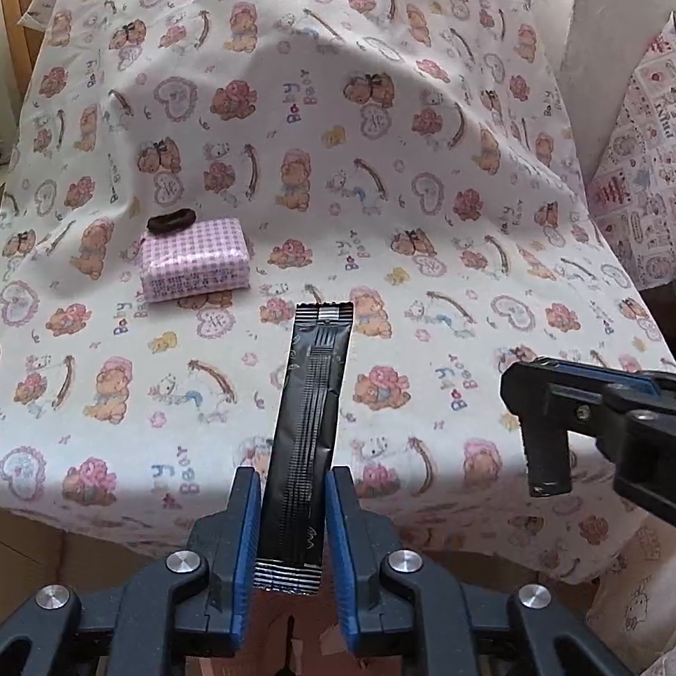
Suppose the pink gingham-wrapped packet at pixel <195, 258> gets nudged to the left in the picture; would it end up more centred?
No
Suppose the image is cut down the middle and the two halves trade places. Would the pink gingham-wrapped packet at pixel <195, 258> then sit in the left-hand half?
No
